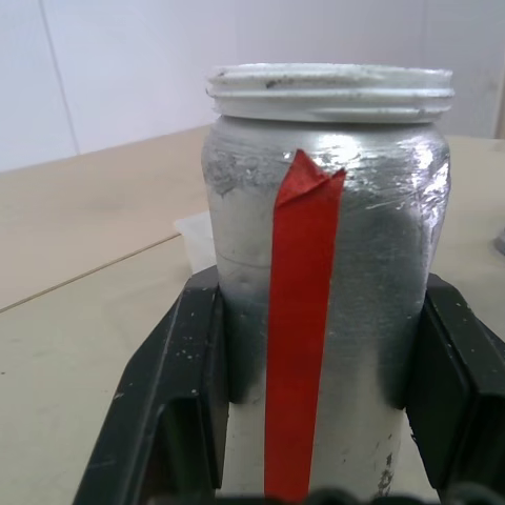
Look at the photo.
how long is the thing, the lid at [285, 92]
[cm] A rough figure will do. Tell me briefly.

Roughly 4 centimetres at its longest.

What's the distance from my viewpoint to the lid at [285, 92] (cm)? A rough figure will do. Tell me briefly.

That's 6 centimetres.

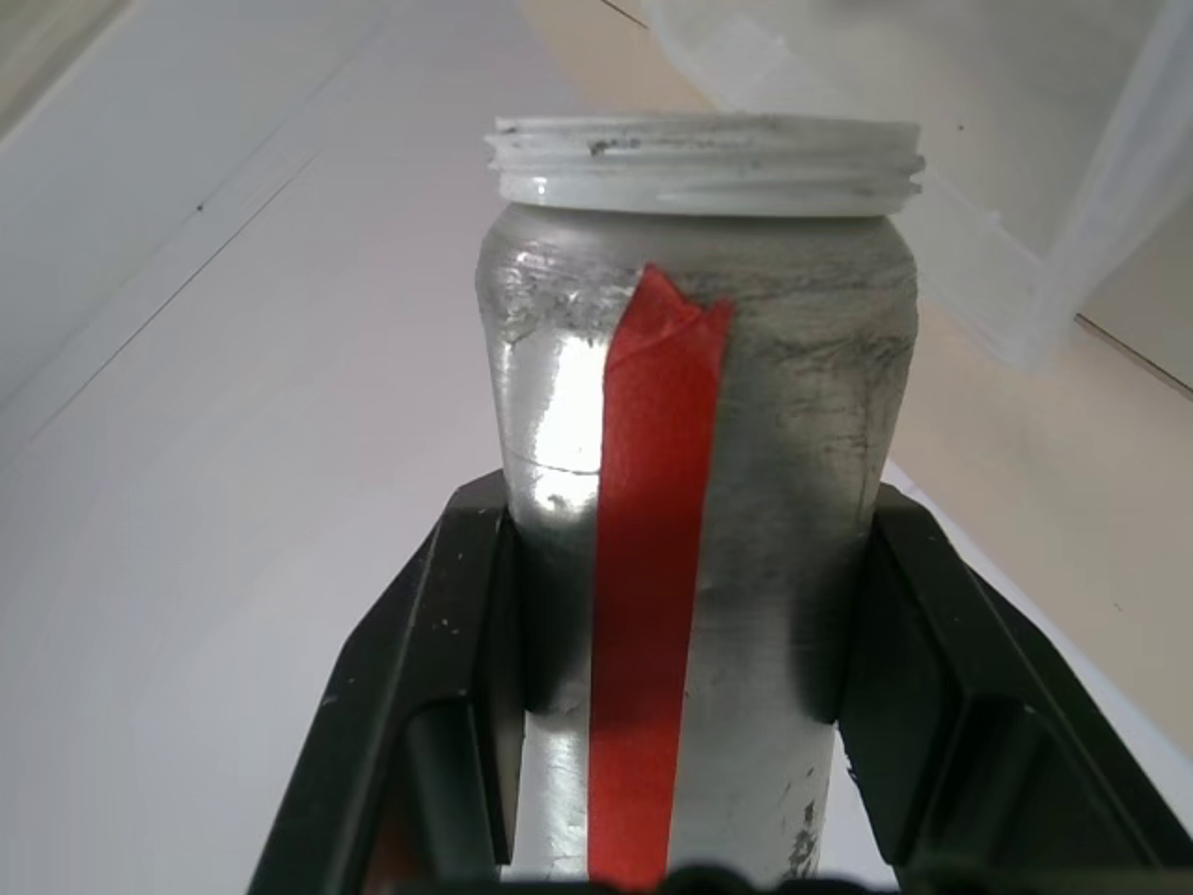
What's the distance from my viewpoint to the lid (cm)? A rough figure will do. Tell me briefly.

That's 6 centimetres.

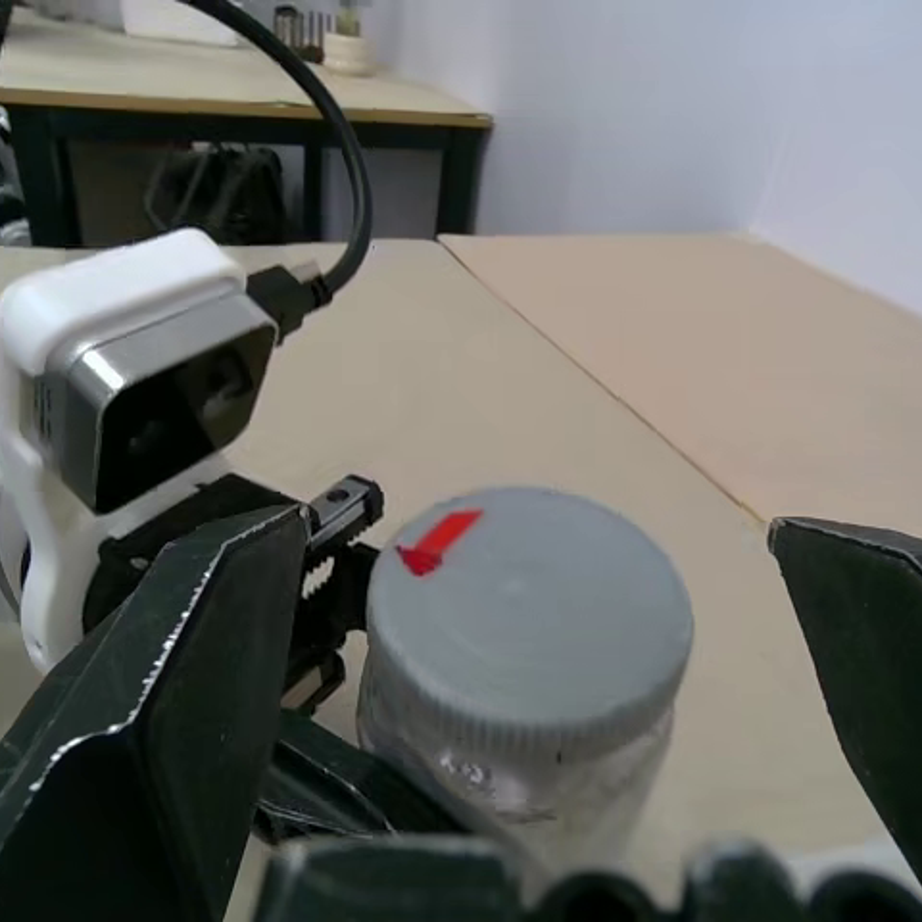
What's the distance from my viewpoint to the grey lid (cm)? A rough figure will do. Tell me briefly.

That's 11 centimetres.

